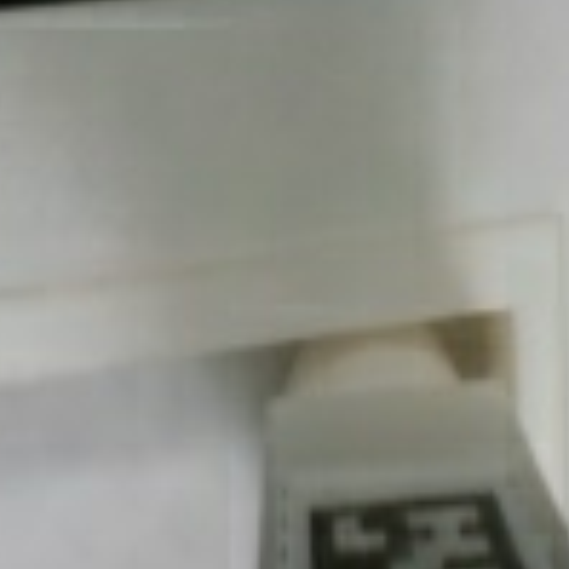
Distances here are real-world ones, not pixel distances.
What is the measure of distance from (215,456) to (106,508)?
0.060 ft

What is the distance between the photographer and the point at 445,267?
0.119 meters

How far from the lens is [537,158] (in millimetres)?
117

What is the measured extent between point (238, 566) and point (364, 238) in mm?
48

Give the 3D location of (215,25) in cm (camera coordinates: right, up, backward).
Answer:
(-0.9, 1.9, -11.7)

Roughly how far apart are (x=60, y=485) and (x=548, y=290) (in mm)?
81

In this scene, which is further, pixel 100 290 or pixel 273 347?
pixel 273 347

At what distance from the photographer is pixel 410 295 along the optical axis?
120 mm

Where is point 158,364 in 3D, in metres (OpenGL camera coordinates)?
(-0.020, -0.007, -0.149)

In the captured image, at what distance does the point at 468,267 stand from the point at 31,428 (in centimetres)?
7.4

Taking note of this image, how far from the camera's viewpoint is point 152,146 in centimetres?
11.9

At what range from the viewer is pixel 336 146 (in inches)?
4.66

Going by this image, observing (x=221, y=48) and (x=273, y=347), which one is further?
(x=273, y=347)

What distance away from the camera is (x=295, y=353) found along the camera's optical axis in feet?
0.483

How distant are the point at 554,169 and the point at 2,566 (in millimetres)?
95

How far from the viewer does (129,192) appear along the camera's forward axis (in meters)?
0.120

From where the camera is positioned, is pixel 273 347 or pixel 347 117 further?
pixel 273 347

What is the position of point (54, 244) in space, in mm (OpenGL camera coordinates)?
(-30, 3, -121)

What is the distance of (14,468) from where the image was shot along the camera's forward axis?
15.2cm

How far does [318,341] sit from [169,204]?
0.93 inches

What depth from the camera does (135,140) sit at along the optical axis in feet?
0.392
